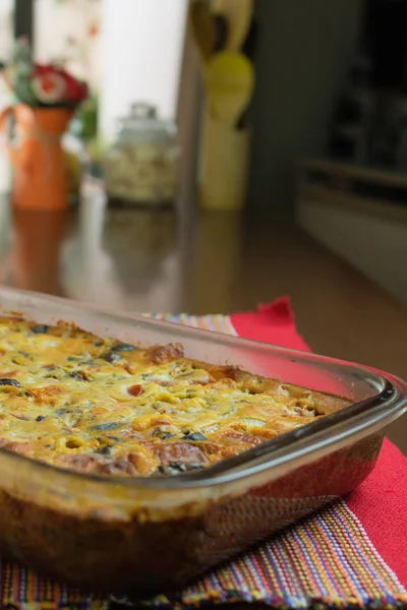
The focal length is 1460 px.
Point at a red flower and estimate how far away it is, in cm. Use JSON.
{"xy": [57, 85], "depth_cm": 242.6}
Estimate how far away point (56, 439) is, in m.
1.318
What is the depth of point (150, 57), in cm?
308.7
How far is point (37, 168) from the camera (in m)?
2.493
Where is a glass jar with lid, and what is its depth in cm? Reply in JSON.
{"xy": [142, 160], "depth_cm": 257.4}
